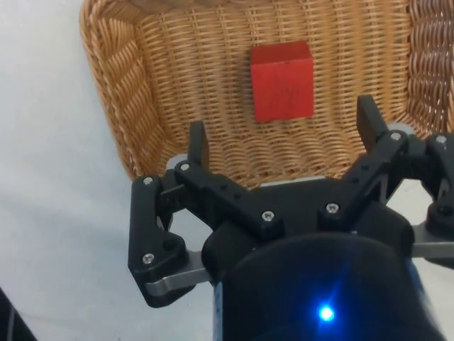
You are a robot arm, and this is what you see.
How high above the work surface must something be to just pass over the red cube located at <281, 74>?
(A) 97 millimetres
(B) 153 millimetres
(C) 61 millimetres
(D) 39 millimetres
C
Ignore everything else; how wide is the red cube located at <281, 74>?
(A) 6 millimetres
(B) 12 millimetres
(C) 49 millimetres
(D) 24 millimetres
C
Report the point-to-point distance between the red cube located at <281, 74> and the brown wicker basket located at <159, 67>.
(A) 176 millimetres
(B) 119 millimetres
B
